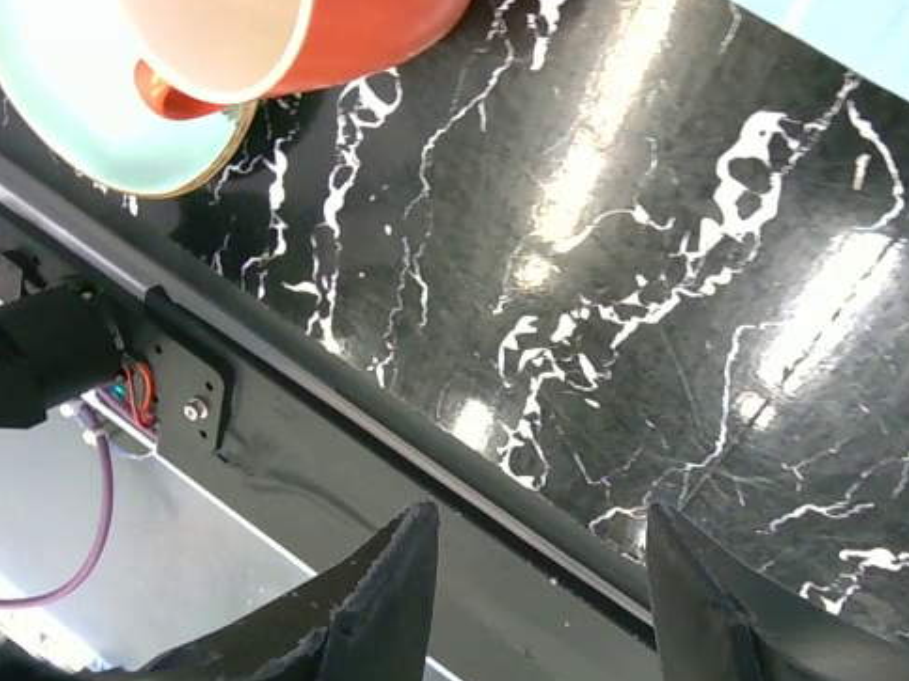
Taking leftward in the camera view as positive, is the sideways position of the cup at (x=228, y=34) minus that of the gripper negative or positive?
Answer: positive
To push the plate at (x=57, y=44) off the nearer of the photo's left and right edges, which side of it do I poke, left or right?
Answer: right
